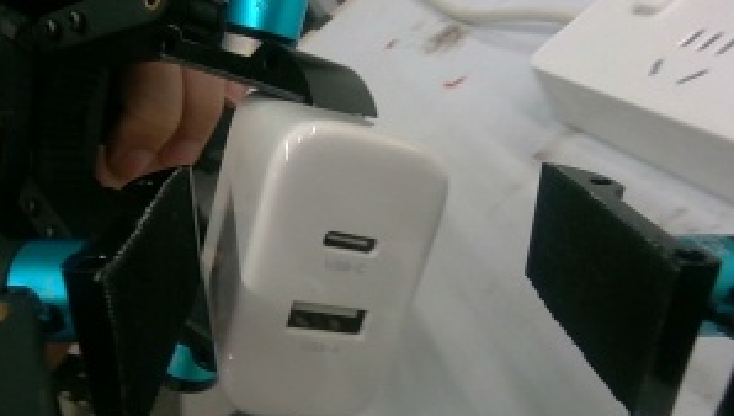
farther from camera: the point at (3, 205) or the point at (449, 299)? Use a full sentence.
Between the point at (3, 205) and the point at (449, 299), the more distant from the lens is the point at (449, 299).
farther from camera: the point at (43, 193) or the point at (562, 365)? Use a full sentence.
Between the point at (43, 193) and the point at (562, 365), the more distant from the lens is the point at (562, 365).
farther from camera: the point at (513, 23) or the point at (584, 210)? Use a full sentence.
Between the point at (513, 23) and the point at (584, 210), the more distant from the lens is the point at (513, 23).
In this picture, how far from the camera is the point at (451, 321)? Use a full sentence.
From where the picture was taken, the point at (451, 321) is about 202 mm away.
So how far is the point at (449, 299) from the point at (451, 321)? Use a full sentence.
In the real scene, the point at (449, 299) and the point at (451, 321) are separated by 10 mm, point to point.
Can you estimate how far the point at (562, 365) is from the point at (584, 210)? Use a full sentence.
Measured in 3D, the distance from the point at (584, 210) to the point at (562, 365) is 87 mm.
